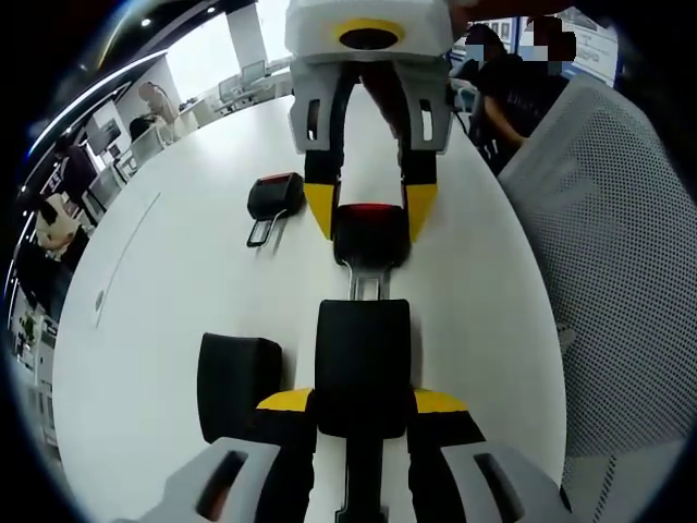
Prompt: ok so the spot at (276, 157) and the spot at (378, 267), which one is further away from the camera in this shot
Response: The spot at (276, 157)

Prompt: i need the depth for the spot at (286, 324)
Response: 0.16m

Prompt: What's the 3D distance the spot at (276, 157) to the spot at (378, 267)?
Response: 0.24m

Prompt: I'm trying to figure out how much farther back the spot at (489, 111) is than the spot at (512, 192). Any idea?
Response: 0.42m

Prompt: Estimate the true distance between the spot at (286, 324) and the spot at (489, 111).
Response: 1.02m

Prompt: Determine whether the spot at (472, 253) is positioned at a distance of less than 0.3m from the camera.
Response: Yes

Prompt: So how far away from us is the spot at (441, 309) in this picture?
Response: 0.15m

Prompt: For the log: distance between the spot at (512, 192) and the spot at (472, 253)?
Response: 0.12m

